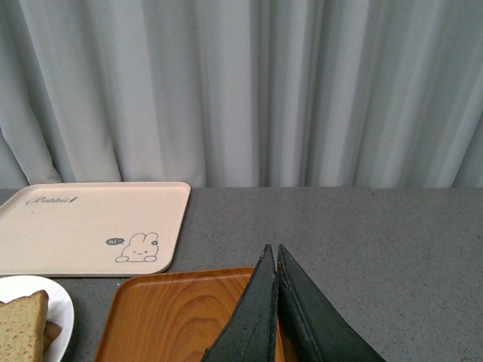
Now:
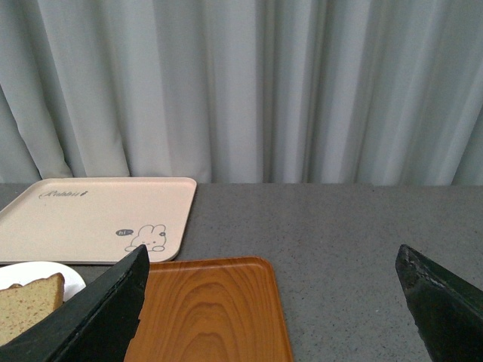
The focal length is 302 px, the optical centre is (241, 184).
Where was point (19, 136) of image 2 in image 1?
[4, 140]
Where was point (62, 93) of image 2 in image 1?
[48, 95]
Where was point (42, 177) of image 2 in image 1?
[30, 183]
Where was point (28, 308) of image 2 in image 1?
[7, 331]
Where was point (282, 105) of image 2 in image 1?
[278, 106]
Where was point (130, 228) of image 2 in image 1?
[121, 236]
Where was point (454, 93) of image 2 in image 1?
[455, 94]
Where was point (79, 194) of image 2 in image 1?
[68, 201]
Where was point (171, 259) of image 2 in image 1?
[164, 271]
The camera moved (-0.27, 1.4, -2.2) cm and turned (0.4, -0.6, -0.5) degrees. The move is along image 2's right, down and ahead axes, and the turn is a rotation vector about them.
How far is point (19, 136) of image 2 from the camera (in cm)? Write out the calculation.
In image 1: (4, 140)
Lens distortion: small
With the camera's turn undone = (4, 140) rotated by (-0.4, 0.6, 0.5) degrees = (10, 140)
Disparity in x = 10 - 19 = -9 px, too small to triangulate
Depth: about 63.6 cm
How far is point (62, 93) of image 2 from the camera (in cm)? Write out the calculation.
In image 1: (48, 95)
Lens distortion: small
With the camera's turn undone = (48, 95) rotated by (-0.4, 0.6, 0.5) degrees = (54, 96)
Disparity in x = 54 - 62 = -8 px, too small to triangulate
Depth: about 60.1 cm
